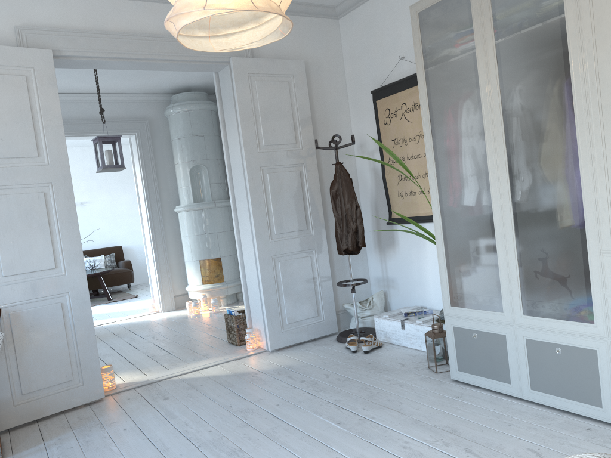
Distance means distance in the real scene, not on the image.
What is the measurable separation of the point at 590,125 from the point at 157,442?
2569 mm

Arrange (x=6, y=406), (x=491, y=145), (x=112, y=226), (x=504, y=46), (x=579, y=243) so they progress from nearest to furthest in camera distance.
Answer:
(x=491, y=145) → (x=6, y=406) → (x=579, y=243) → (x=504, y=46) → (x=112, y=226)

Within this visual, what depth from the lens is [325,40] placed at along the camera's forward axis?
4.65 metres

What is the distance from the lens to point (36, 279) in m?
3.33

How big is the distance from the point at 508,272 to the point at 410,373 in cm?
103

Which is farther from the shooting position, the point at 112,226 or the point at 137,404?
the point at 112,226

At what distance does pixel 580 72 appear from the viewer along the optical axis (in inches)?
87.6

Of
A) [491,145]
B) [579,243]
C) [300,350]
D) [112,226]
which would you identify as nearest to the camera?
[491,145]

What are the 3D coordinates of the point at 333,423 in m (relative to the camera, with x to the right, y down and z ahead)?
(0.14, 0.95, 2.73)

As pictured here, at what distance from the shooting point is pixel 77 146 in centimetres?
1005

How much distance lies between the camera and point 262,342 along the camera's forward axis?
436cm

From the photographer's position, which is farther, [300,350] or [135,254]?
[135,254]

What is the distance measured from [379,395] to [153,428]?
130cm

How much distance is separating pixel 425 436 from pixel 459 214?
3.37m

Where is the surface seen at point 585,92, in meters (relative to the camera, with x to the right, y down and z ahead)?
(1.17, -0.61, 2.22)

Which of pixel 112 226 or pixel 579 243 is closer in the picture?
pixel 579 243

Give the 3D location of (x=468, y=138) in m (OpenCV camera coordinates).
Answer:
(1.61, -1.00, 5.25)

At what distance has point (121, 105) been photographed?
6679mm

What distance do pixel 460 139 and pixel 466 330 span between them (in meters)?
2.91

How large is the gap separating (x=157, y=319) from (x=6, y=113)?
3.62 metres

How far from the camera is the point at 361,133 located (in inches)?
184

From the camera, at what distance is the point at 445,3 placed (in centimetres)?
579

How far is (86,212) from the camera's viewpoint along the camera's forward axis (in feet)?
33.4
